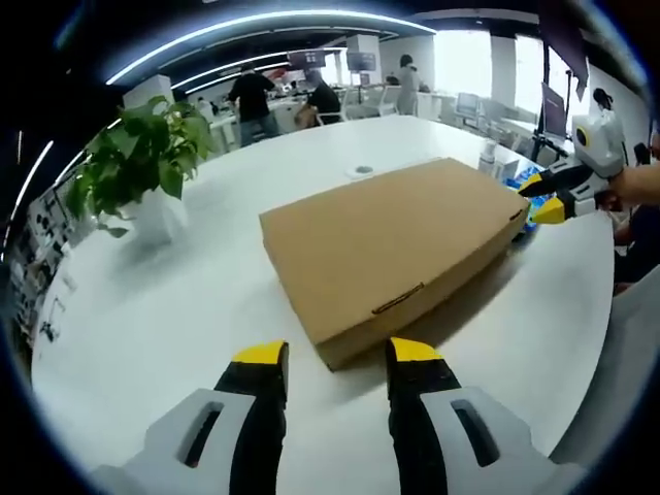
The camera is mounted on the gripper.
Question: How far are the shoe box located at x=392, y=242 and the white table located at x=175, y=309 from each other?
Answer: approximately 301 millimeters

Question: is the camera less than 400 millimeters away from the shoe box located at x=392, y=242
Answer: yes

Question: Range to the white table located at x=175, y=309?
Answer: approximately 240 millimeters

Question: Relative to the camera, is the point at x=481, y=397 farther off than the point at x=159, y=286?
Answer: no

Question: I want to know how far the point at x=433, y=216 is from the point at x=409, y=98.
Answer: approximately 3382 millimeters

